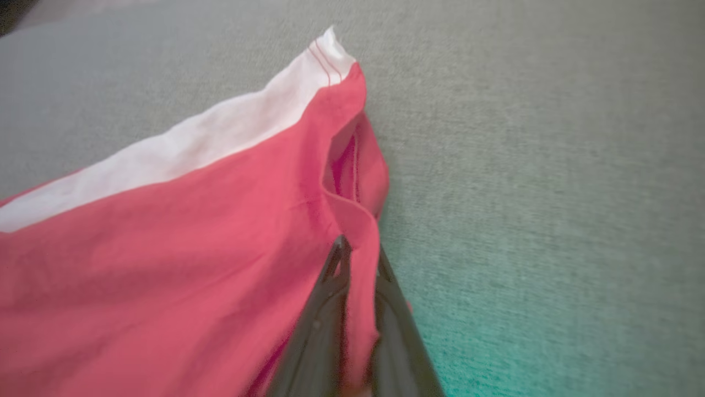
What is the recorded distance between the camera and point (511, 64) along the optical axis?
0.14 meters

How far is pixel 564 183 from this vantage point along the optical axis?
0.11 m

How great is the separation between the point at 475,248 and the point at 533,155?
0.05 metres

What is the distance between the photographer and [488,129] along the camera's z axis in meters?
0.12

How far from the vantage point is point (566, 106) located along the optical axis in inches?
4.85

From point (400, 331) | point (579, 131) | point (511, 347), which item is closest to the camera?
point (400, 331)

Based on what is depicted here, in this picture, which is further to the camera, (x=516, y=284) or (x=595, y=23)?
(x=595, y=23)

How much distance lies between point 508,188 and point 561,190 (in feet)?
0.07

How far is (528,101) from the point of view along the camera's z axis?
5.01 inches

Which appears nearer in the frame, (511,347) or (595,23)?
(511,347)

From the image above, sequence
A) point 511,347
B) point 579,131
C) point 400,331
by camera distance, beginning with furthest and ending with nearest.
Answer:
point 579,131 → point 511,347 → point 400,331

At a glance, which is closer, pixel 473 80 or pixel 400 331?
pixel 400 331

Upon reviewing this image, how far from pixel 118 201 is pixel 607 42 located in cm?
25.9

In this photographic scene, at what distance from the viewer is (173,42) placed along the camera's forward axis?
208mm

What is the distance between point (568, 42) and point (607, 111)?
0.160ft

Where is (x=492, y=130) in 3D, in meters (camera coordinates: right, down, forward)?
(0.065, -0.041, 0.124)

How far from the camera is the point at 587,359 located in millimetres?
90

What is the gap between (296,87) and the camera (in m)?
0.14

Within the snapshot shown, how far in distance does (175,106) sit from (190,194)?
0.09 metres

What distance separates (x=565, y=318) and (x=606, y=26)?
0.533 ft

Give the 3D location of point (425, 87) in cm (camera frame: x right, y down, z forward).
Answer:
(3.8, -6.9, 14.0)

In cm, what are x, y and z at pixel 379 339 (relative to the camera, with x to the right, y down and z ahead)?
(0.6, 2.9, 6.5)

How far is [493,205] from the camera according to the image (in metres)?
0.11
